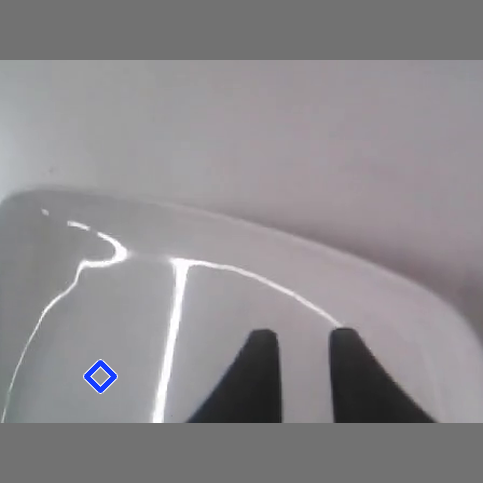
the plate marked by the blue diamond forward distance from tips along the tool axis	11.5 cm
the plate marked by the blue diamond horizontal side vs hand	left
